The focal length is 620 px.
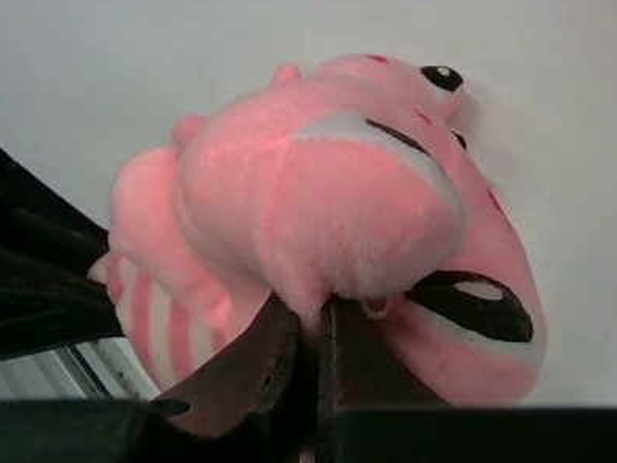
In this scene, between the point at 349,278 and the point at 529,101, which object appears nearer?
the point at 349,278

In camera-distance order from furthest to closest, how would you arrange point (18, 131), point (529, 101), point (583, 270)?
point (18, 131) > point (529, 101) > point (583, 270)

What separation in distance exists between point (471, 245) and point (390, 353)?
6.4 cm

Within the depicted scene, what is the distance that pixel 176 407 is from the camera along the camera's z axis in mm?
74

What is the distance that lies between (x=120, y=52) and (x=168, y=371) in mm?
437

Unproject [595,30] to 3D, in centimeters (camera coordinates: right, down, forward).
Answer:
(18.7, -13.1, 38.9)

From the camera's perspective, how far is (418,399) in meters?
0.08

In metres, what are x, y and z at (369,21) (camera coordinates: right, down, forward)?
(0.046, -0.158, 0.458)

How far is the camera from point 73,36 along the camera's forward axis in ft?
1.90

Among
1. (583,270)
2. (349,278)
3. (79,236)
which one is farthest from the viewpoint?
(583,270)

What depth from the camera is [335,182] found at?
0.12 metres

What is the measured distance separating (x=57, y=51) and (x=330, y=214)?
546 mm

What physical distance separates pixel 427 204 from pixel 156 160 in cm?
8.6

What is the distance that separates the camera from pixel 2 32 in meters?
0.62

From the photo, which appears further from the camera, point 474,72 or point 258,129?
point 474,72

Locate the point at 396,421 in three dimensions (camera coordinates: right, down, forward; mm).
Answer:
(5, 10, 34)

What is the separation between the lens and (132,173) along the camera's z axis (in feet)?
0.57

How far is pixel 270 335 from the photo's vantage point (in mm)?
104

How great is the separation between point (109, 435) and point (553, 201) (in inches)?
14.81

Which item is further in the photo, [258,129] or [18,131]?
[18,131]

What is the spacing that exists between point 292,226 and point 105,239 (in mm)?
129

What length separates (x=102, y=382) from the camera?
470mm

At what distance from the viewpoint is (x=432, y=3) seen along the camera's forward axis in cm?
44.1
